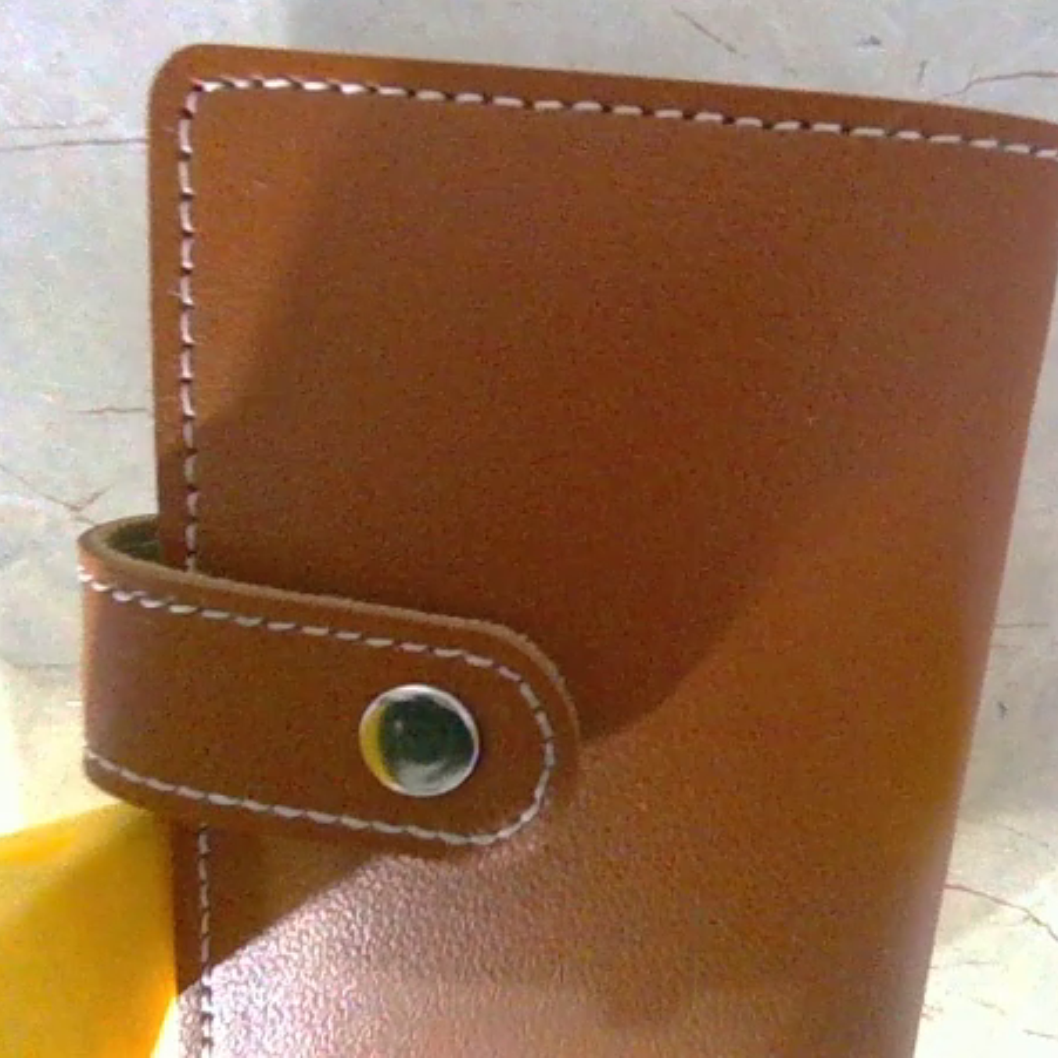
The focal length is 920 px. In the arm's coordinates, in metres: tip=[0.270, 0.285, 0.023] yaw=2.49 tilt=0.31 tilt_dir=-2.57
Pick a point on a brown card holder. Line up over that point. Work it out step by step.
Brown card holder: at (592, 402)
Where the gripper would land: (656, 845)
Error right in the image ≈ -0.006 m
Error up in the image ≈ 0.046 m
Image right, in the arm's axes = (cos(yaw), sin(yaw)) = (cos(2.49), sin(2.49)) = (-0.795, 0.606)
Image up, in the arm's axes = (-sin(yaw), cos(yaw)) = (-0.606, -0.795)
Move = error right * image right + error up * image up = -0.006 * (-0.795, 0.606) + 0.046 * (-0.606, -0.795) = (-0.023, -0.040) m
New position = tip + move = (0.270, 0.285) + (-0.023, -0.040) = (0.247, 0.245) m
Distance to move = sqrt((-0.023)^2 + (-0.040)^2) = 0.046 m
Lined up to begin with (within 0.02 m)? 0.046 >= 0.02, so no
